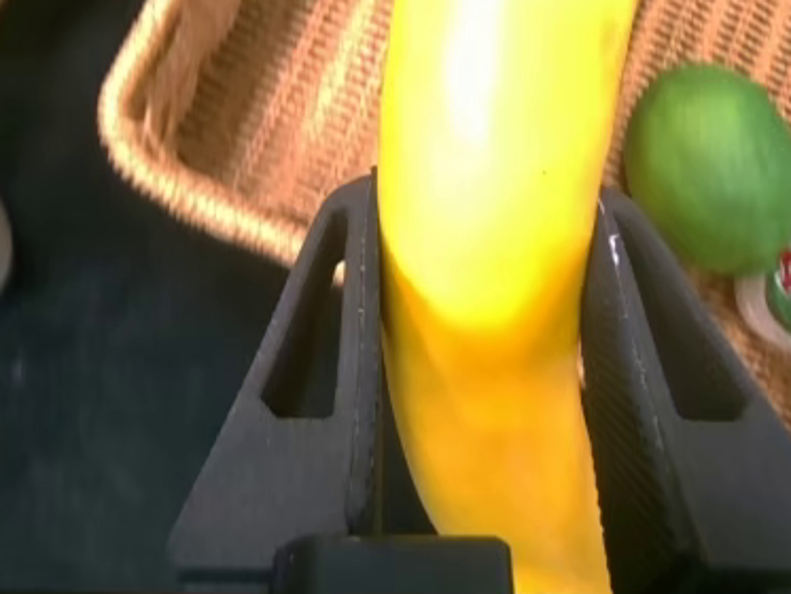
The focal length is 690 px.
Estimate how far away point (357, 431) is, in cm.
7.9
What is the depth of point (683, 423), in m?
0.078
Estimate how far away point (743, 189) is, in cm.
22.9
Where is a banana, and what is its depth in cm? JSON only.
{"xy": [503, 121], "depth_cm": 8.9}
